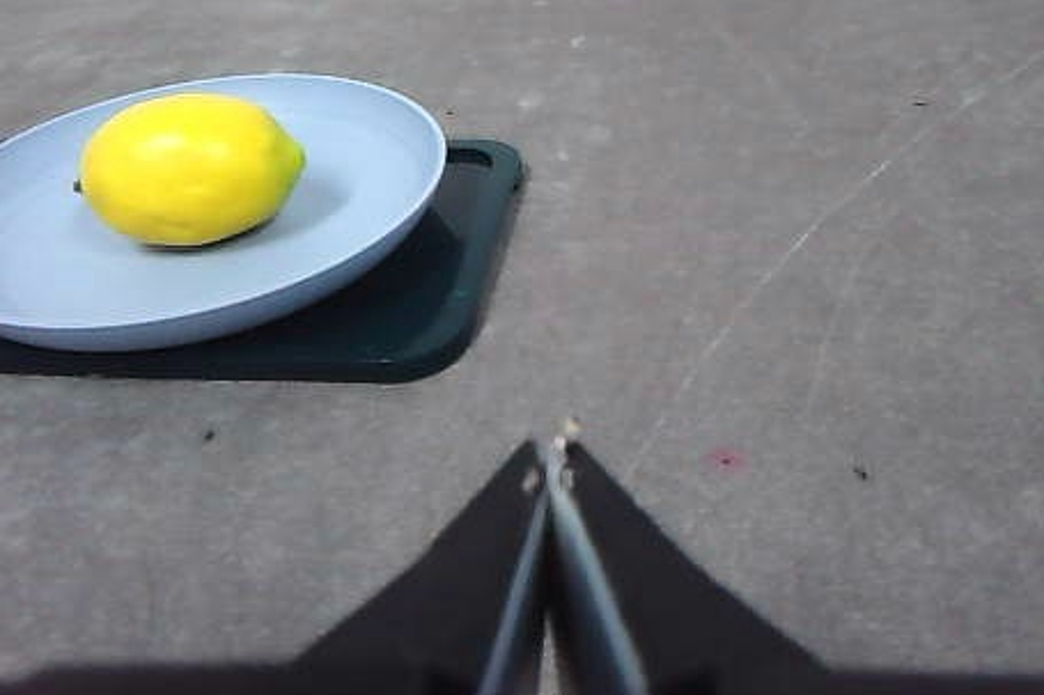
Can you tell whether the lemon at (191, 168) is broader than 3cm?
yes
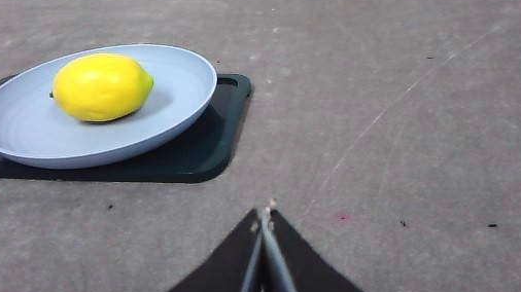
Can you tell whether the yellow lemon at (102, 85) is broader than 4cm?
yes
